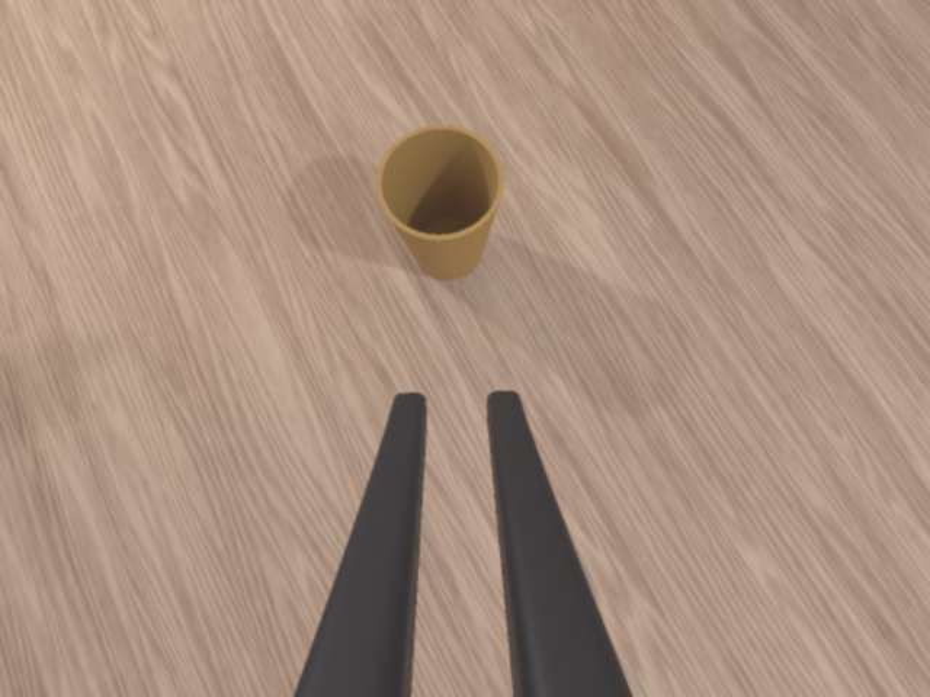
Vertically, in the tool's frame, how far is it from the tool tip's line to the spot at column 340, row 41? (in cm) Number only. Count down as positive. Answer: -7.8
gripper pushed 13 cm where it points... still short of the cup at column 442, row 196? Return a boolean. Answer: True
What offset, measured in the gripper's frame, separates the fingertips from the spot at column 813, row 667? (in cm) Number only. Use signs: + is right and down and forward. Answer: [+21.6, +26.1, +10.0]
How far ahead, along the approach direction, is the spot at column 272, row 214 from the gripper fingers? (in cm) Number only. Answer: 31.4
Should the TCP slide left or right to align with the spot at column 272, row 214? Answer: left
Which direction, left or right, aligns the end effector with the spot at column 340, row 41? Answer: left
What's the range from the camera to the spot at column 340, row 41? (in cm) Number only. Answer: 44.4
